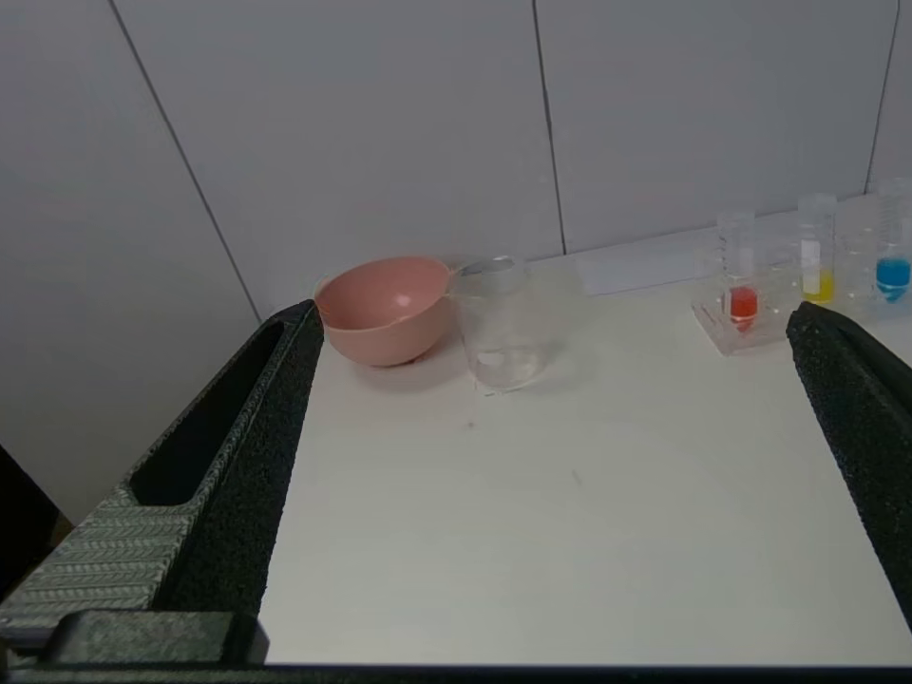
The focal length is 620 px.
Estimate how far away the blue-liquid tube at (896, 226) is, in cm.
57.4
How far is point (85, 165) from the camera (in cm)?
64.3
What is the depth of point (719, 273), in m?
0.659
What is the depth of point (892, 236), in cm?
55.1
